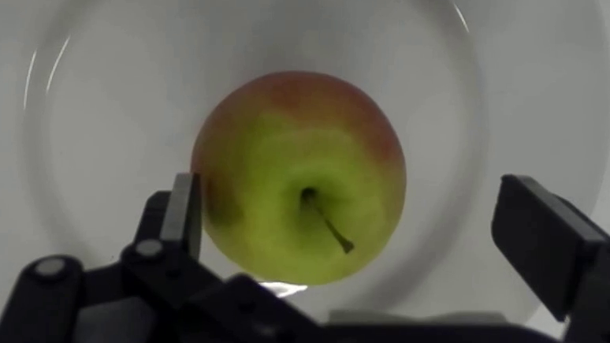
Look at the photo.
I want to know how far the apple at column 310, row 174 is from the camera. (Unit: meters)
0.149 m
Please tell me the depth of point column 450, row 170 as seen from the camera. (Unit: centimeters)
22.7 cm
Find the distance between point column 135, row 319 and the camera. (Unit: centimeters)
10.8 cm
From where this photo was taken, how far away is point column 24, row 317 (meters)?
0.090 m
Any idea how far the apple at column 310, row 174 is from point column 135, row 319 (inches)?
2.4 in
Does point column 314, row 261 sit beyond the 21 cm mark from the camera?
No
